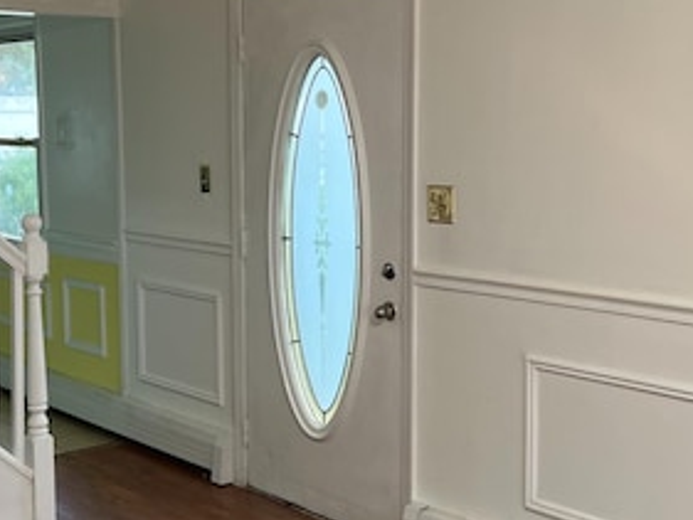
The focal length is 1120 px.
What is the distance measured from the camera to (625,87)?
3.12 m

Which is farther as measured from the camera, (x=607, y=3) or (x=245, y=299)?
(x=245, y=299)

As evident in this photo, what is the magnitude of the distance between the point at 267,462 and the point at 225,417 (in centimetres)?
30

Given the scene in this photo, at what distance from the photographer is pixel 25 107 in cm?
571

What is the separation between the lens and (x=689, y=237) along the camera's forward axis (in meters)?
3.02

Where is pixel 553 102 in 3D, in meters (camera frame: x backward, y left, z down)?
(-3.28, -0.59, -0.45)

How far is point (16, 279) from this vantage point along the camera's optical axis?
3711 mm

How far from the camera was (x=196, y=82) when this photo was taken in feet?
14.9

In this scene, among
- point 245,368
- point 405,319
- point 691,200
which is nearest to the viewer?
point 691,200

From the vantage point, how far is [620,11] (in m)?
3.11

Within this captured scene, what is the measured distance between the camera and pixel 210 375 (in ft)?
15.2

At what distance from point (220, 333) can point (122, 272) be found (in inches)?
30.5

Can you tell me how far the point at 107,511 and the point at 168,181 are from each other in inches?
55.8

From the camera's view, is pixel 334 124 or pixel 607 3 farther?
pixel 334 124

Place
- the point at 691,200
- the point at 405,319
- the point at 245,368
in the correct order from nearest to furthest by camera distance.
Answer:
the point at 691,200 < the point at 405,319 < the point at 245,368

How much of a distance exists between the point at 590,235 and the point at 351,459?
1.31 m

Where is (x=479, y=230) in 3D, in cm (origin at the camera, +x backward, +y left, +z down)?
(-353, -41, -9)

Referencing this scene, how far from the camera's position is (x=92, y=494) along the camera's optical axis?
4.38 m

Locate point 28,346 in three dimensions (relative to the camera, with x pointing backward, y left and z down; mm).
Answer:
(-4019, 1173, 319)

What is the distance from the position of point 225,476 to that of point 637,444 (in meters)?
1.90

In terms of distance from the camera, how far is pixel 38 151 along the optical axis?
5536mm

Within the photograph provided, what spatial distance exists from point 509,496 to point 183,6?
2.35 m

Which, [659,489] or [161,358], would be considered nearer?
[659,489]
